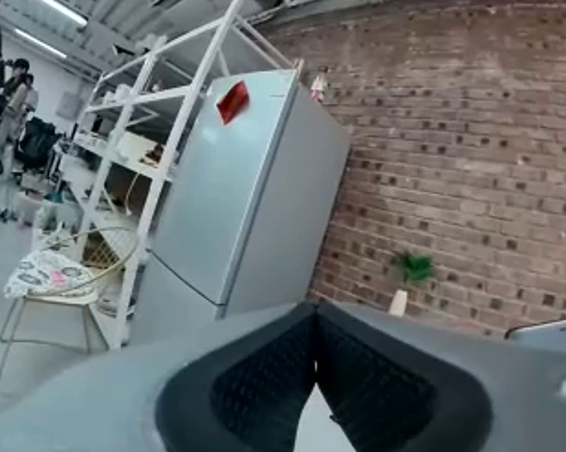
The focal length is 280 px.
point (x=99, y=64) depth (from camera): 4.2 meters
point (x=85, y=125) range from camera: 3.2 meters
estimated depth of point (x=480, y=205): 1.0 meters
